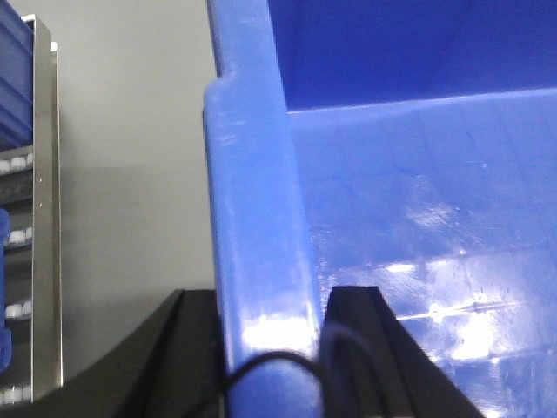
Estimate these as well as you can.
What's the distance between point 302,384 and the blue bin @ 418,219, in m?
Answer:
About 0.211 m
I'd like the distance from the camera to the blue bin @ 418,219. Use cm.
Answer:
About 27.8 cm
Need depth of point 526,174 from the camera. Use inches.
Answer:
About 12.1 in
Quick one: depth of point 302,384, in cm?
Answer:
About 8.8 cm
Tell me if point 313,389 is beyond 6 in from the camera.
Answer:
Nope
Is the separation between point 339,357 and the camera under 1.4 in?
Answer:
Nope
